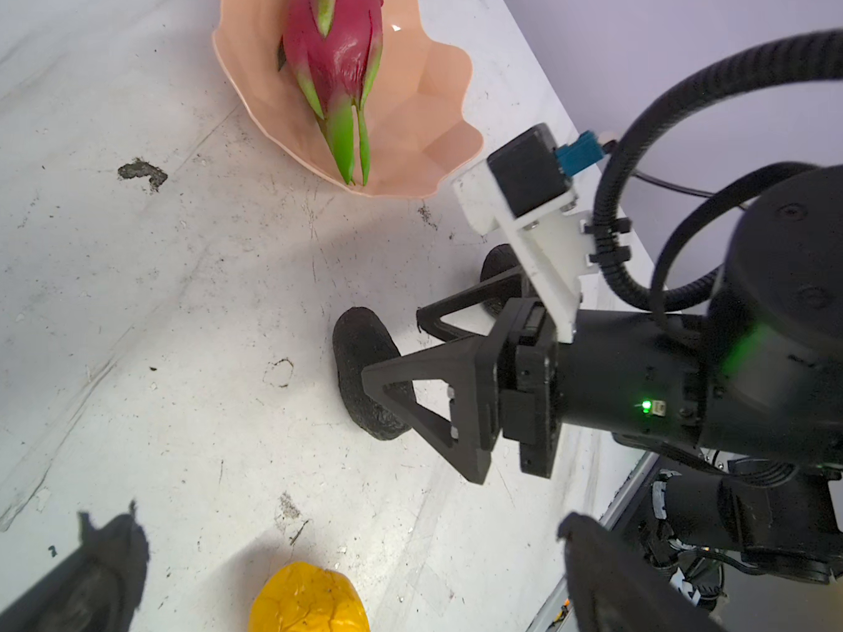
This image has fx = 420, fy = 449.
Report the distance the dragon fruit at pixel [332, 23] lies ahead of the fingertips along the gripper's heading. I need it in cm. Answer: 30.9
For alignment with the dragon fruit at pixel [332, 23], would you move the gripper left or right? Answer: left
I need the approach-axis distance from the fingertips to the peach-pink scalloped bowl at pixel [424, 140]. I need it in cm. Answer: 36.5
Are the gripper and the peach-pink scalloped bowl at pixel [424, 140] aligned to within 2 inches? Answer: no
